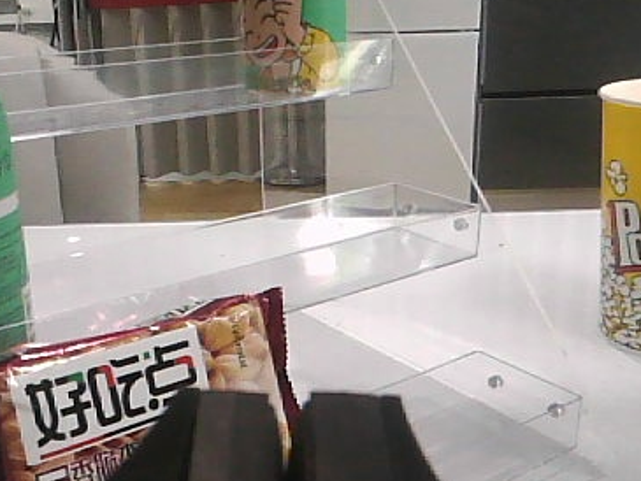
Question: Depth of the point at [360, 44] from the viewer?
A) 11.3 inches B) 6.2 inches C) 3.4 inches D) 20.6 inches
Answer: D) 20.6 inches

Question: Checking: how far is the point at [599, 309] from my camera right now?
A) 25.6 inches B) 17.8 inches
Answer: A) 25.6 inches

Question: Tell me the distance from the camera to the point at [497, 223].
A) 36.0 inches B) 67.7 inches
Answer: A) 36.0 inches

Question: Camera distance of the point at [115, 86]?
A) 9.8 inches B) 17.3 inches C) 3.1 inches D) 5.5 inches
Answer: B) 17.3 inches

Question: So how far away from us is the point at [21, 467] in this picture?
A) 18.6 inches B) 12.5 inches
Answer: B) 12.5 inches

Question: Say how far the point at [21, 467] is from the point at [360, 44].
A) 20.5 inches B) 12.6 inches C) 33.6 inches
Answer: B) 12.6 inches

